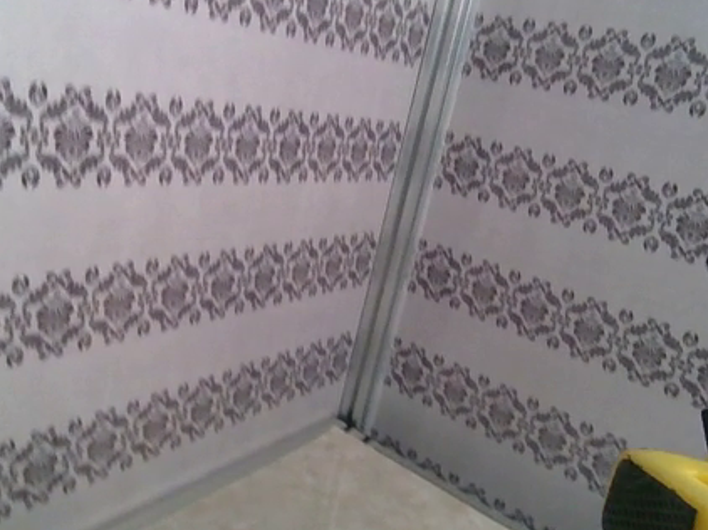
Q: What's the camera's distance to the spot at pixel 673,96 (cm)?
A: approximately 66.7cm
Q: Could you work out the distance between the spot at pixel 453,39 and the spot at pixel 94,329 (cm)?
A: approximately 51.1cm
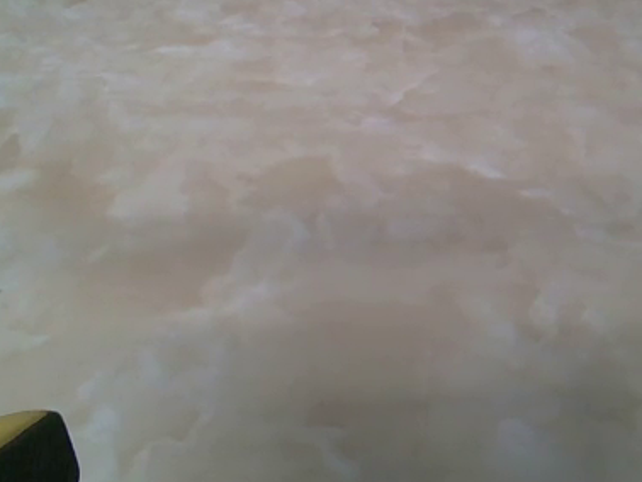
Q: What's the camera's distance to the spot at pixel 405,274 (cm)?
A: approximately 21.9cm
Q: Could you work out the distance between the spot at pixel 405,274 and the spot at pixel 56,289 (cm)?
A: approximately 11.2cm
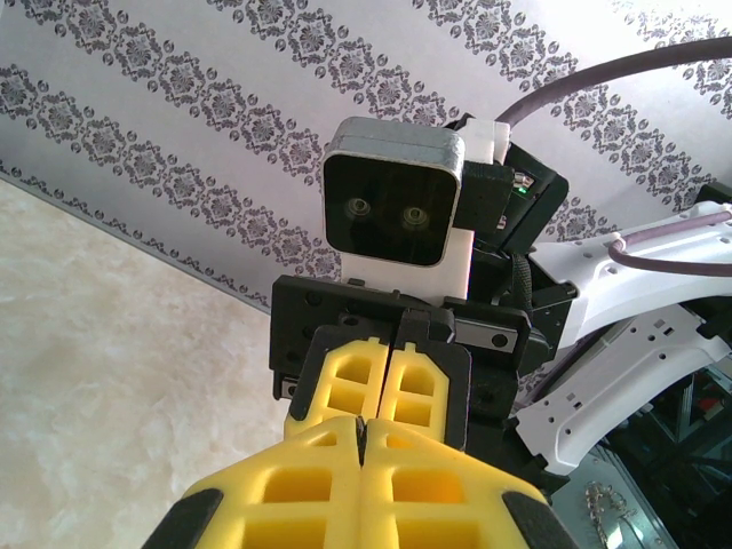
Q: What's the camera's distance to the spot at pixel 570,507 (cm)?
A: approximately 69.2cm
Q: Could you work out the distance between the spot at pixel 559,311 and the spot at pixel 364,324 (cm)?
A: approximately 16.9cm
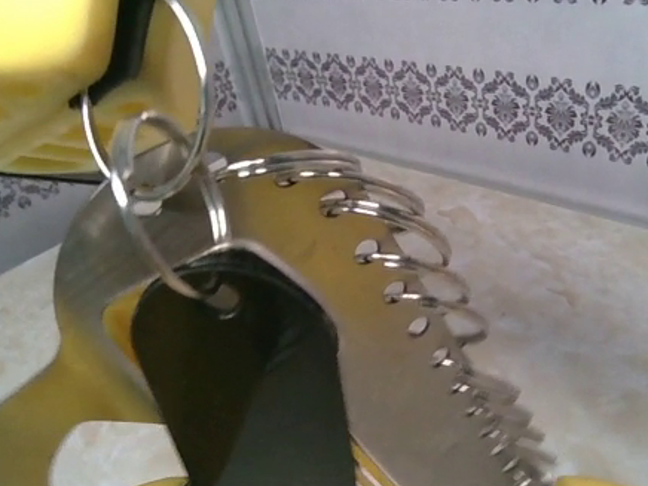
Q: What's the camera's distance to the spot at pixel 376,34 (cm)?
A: approximately 65.8cm
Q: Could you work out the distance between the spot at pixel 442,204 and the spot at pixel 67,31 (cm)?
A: approximately 53.9cm
